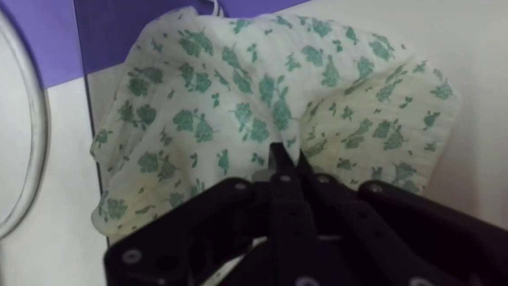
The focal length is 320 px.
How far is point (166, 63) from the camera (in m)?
0.190
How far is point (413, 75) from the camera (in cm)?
20.2
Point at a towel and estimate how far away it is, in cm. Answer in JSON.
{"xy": [226, 106], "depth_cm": 18.0}
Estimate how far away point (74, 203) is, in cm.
23.9
